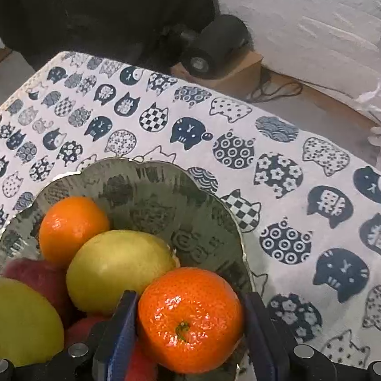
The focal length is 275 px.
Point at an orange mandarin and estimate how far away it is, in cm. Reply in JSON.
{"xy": [190, 320], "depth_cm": 9.6}
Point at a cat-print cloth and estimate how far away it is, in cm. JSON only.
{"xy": [335, 219], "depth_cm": 19.0}
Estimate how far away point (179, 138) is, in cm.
26.8
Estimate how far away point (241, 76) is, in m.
0.700
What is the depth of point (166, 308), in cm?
10.0
